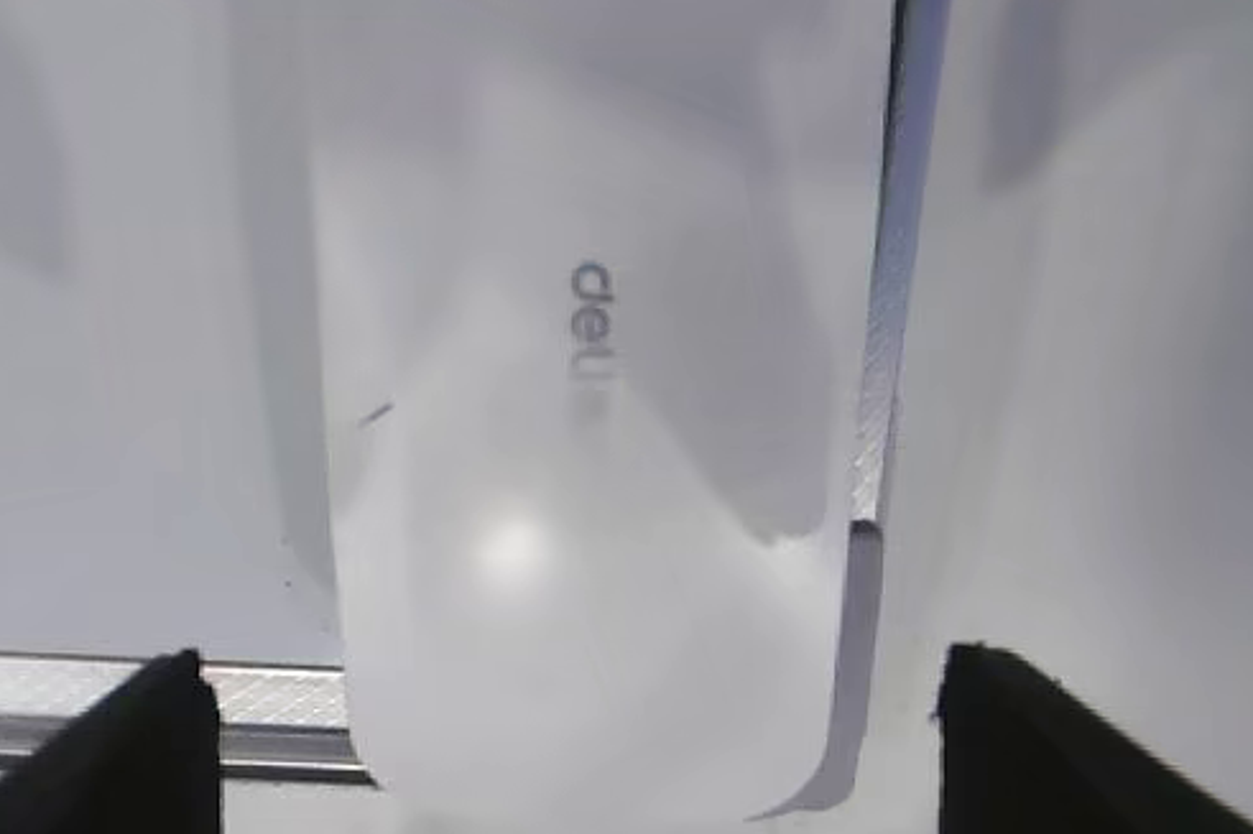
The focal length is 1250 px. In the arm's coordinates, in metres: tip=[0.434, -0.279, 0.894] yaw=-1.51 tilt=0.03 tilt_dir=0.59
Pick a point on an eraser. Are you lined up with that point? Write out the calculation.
Eraser: pixel (580, 488)
Spot straight below the gripper: (571, 520)
Gap right in the picture ≈ 0.001 m
Gap up in the picture ≈ 0.004 m
Picture right, in the arm's axes = (cos(yaw), sin(yaw)) = (cos(-1.51), sin(-1.51)) = (0.061, -0.998)
Picture up, in the arm's axes = (-sin(yaw), cos(yaw)) = (0.998, 0.061)
Move = gap right × picture right + gap up × picture up = 0.001 × (0.061, -0.998) + 0.004 × (0.998, 0.061) = (0.004, -0.001) m
Target = tip + move = (0.434, -0.279) + (0.004, -0.001) = (0.438, -0.280) m
Length of the move = √(0.004² + (-0.001)²) = 0.004 m
Lined up (within 0.02 m)? 0.004 < 0.02, so yes
